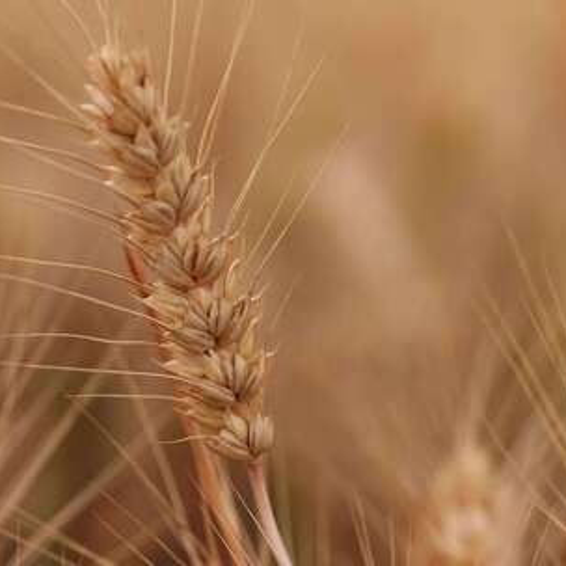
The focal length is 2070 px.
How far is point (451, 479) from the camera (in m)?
0.502
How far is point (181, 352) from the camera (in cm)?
41.0
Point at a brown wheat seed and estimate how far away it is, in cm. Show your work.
Pixel: (183, 257)
Endpoints: (108, 45), (250, 458)
Apparent size = sqrt((250 - 108)^2 + (458 - 45)^2) = 437 px
True size: about 8.5 cm
Depth = focal length * true size / apparent size = 2070 * 8.5 / 437 = 40.3 cm
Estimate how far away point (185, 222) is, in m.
0.403
